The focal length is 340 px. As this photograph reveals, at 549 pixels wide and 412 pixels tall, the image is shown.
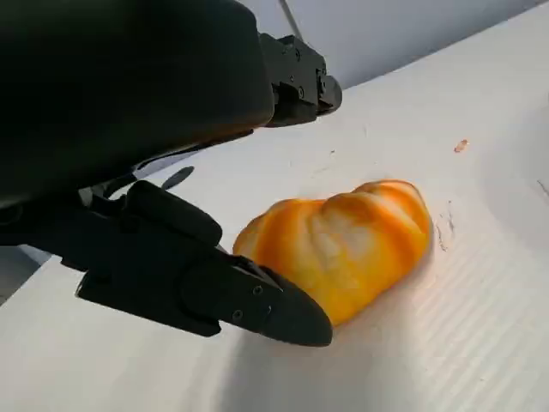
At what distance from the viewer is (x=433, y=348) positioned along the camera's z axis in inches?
5.39

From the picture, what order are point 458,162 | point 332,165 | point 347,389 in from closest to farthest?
point 347,389 → point 458,162 → point 332,165

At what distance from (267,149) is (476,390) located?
1.153ft

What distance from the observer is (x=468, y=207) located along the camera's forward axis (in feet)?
0.620

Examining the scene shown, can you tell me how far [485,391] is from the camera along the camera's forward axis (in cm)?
11.7

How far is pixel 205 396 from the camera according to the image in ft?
0.571

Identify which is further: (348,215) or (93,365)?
(93,365)

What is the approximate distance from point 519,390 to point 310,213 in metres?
0.105

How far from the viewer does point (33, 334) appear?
0.340 metres

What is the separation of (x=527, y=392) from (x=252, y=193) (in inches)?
10.66

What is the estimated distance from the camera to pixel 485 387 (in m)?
0.118

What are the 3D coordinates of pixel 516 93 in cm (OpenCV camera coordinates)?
(18.1, -8.6, 25.4)

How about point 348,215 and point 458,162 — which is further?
point 458,162

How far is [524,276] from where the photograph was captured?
0.466 feet

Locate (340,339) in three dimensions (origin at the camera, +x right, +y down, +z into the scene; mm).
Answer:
(30, 64, 163)

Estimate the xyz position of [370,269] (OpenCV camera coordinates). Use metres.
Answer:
(0.041, 0.028, 0.153)

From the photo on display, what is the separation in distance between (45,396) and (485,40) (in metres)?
0.514

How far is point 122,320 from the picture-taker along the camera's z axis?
27.7cm

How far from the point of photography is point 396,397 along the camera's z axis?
0.129 meters

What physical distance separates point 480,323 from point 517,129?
151 mm

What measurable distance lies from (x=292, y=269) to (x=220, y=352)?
0.082 m

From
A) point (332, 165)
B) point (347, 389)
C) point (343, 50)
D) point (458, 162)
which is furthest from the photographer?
point (343, 50)

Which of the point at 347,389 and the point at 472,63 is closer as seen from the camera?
the point at 347,389
